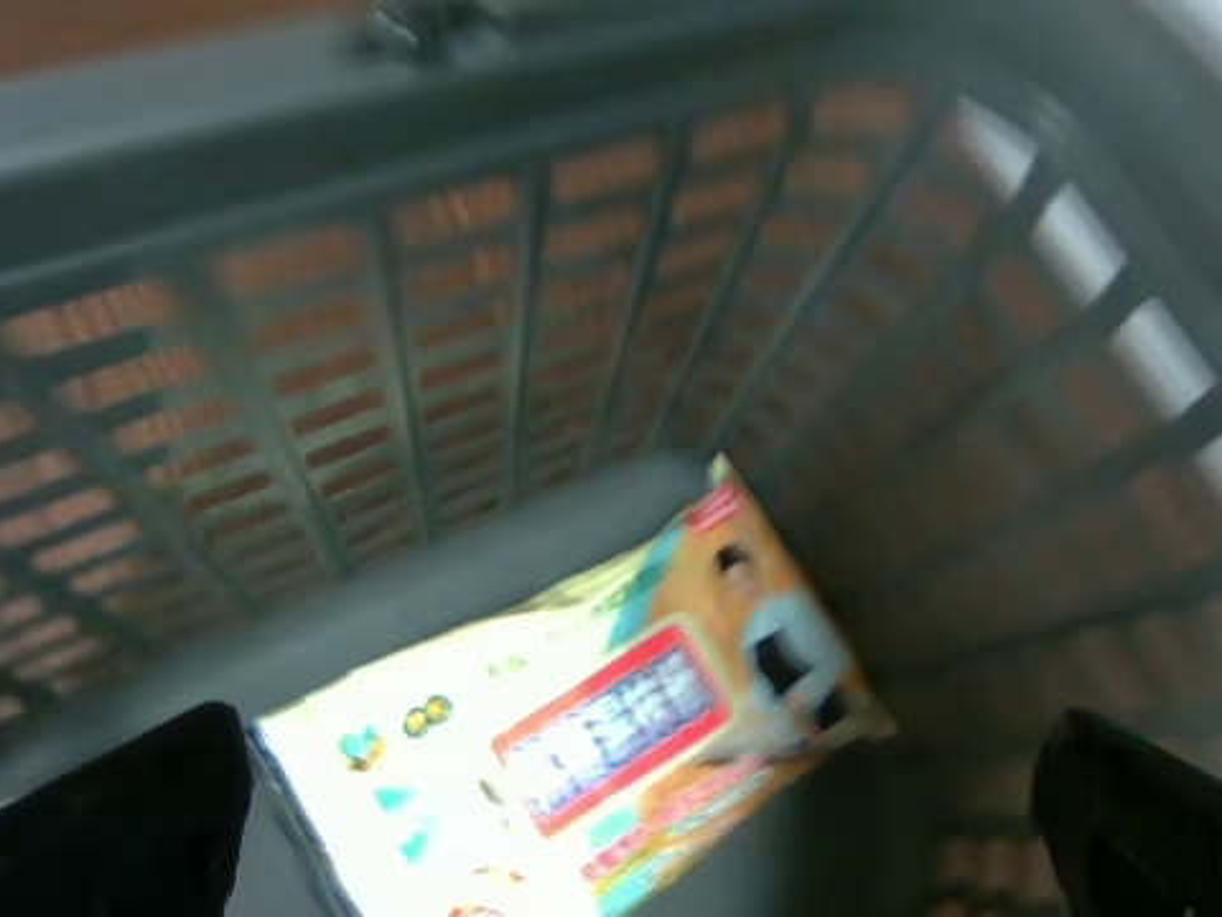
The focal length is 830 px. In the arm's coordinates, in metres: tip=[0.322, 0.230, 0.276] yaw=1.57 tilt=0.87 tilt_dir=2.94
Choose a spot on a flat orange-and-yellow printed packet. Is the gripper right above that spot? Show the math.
Flat orange-and-yellow printed packet: pixel (609, 714)
Spot straight below the gripper: (493, 782)
Error right in the image ≈ 0.041 m
Error up in the image ≈ 0.024 m
Image right, in the arm's axes = (cos(yaw), sin(yaw)) = (cos(1.57), sin(1.57)) = (0.001, 1.000)
Image up, in the arm's axes = (-sin(yaw), cos(yaw)) = (-1.000, 0.001)
Move = error right · image right + error up · image up = 0.041 · (0.001, 1.000) + 0.024 · (-1.000, 0.001) = (-0.024, 0.041) m
Goal = tip + move = (0.322, 0.230) + (-0.024, 0.041) = (0.298, 0.271) m
Length of the move = √((-0.024)² + 0.041²) = 0.048 m
Lined up (within 0.02 m)? 0.048 ≥ 0.02, so no
